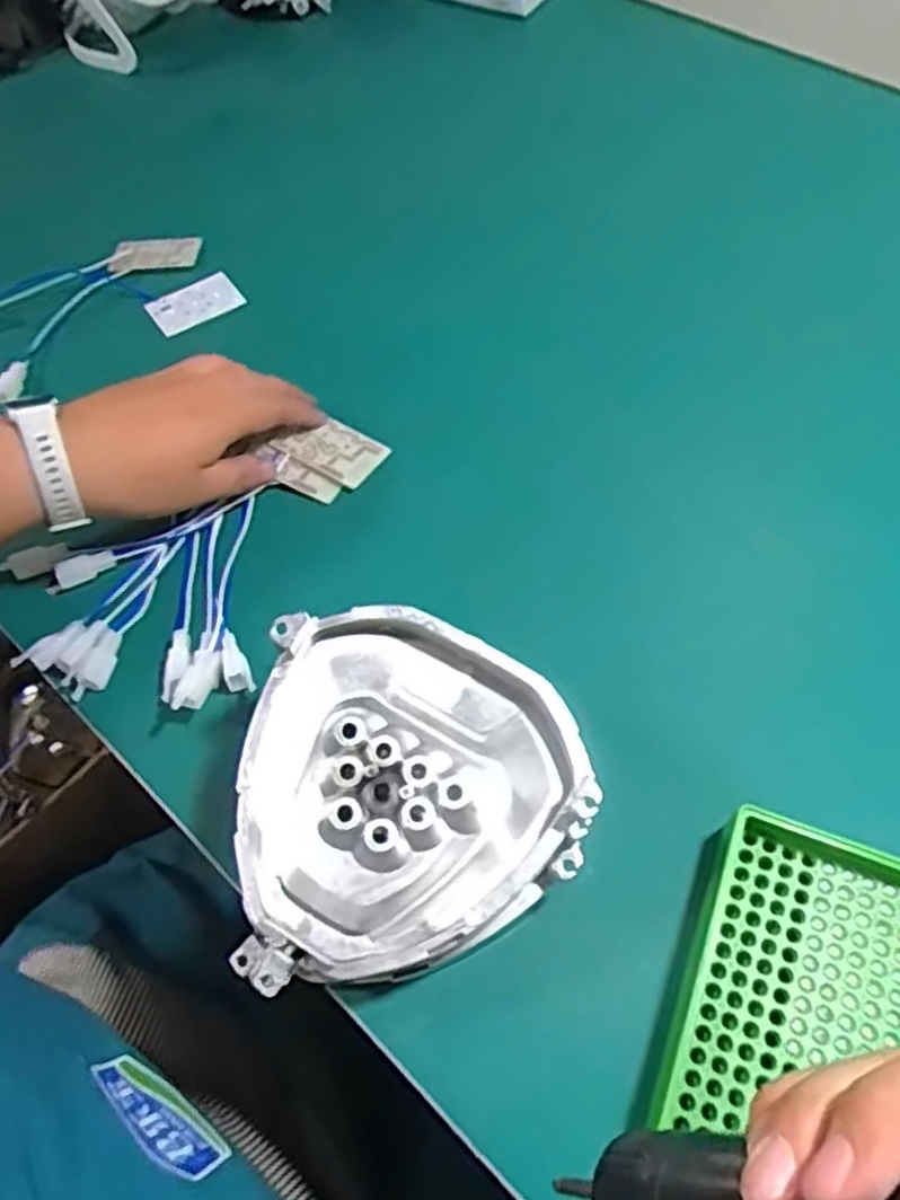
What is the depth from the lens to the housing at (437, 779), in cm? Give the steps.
Edges: (400, 606), (400, 981)
Actual span across the line of sight ≈ 15.6 cm
Span in the image = 981 - 606 = 375 px
Focal length ≈ 870 px
Distance from the camera = focal length × actual span / span in the image = 870 × 15.6 / 375 = 36.2 cm
